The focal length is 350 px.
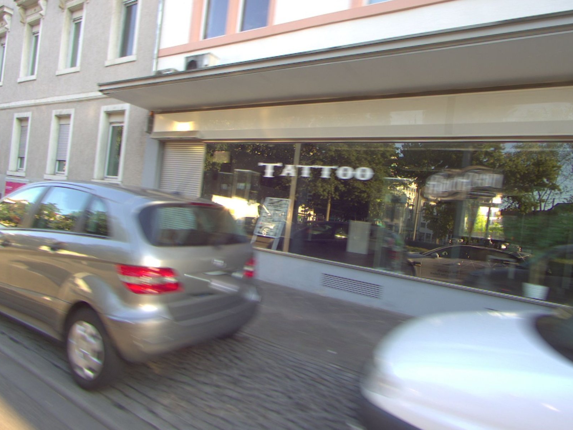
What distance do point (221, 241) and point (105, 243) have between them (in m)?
1.00

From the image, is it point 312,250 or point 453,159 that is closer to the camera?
point 312,250

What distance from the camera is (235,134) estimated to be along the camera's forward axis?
7.78 metres

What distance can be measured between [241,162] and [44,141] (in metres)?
7.03

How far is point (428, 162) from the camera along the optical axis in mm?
11285

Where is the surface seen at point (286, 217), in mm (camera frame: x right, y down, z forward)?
(3, 59, 7759)

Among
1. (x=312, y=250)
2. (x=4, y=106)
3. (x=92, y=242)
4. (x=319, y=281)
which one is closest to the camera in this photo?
(x=92, y=242)

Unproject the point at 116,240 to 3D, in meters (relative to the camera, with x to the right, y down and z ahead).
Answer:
(-1.30, 0.19, 2.70)

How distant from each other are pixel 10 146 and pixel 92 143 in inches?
227

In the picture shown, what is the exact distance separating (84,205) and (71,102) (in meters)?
10.6

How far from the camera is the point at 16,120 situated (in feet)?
45.1

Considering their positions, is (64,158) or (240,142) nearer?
(240,142)

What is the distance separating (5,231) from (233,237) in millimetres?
2228

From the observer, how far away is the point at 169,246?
2.81 m

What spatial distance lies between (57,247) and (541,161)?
34.9ft

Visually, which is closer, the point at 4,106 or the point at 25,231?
the point at 25,231

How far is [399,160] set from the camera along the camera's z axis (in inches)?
453

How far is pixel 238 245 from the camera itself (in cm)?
347

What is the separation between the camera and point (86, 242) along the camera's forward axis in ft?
9.43

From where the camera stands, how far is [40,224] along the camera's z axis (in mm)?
3447

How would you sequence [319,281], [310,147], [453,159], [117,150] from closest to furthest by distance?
[319,281] < [310,147] < [453,159] < [117,150]

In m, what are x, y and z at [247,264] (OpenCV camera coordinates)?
(-0.39, 0.48, 3.54)

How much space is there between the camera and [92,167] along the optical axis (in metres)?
10.9
